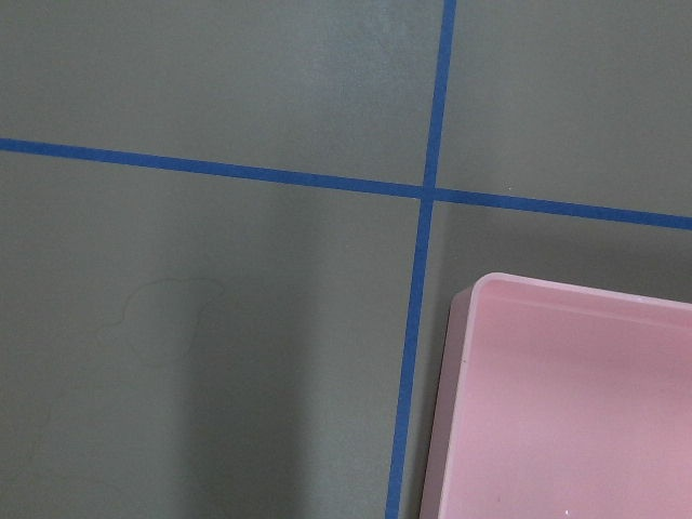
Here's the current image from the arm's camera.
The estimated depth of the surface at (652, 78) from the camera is 406 mm.
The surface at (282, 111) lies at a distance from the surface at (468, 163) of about 157 mm.
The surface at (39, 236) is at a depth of 404 mm.
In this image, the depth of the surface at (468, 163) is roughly 403 mm.
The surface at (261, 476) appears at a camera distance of 389 mm.
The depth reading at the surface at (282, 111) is 408 mm.
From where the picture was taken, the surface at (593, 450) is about 380 mm away.
